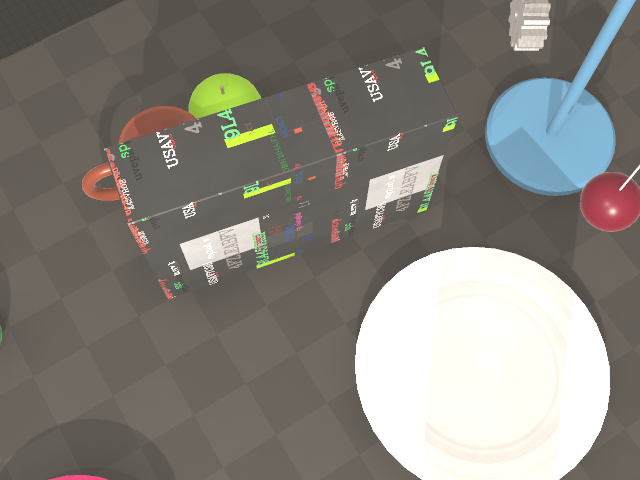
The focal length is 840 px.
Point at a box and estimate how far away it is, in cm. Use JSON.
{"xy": [285, 171], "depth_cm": 53.2}
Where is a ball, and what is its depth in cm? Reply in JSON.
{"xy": [610, 202], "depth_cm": 55.7}
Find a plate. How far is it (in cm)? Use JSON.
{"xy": [482, 369], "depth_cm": 64.5}
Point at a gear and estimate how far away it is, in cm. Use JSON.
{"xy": [528, 23], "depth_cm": 49.2}
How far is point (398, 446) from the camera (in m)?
0.613
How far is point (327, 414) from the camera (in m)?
0.636
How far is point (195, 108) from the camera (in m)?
0.674
